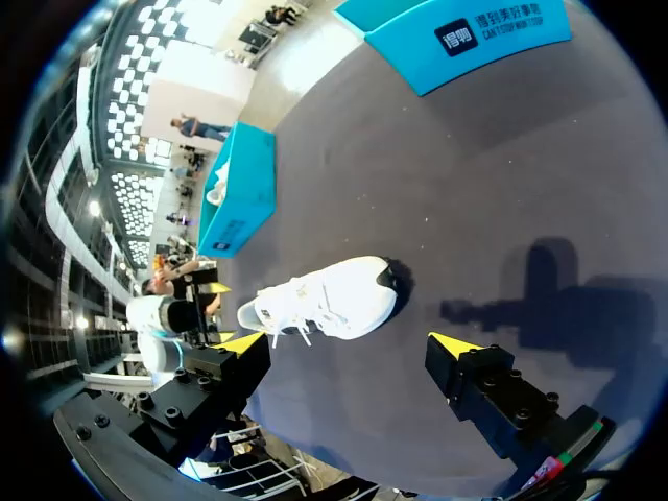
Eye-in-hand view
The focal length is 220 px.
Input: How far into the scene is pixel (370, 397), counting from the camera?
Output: 292 millimeters
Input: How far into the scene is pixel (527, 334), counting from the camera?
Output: 164 millimeters
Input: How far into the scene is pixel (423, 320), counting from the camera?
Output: 253 millimeters
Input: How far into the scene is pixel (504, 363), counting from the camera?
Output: 61 millimeters
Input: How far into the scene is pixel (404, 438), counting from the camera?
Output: 240 millimeters
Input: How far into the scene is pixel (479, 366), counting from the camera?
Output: 61 millimeters
